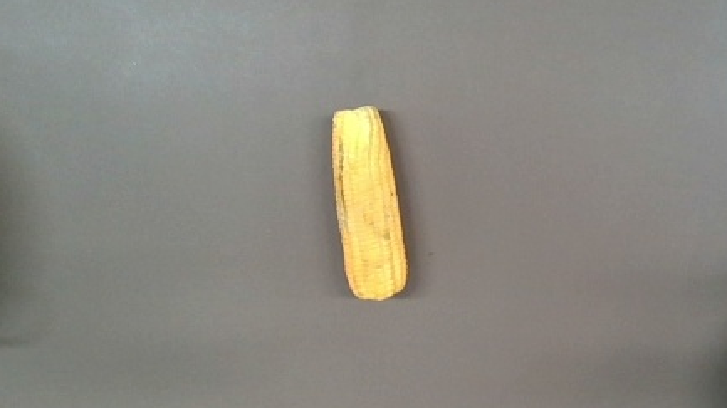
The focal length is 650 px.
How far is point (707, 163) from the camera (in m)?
0.541
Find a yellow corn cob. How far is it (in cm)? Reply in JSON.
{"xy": [366, 193], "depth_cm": 51.2}
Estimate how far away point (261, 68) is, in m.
0.532
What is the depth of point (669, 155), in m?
0.540
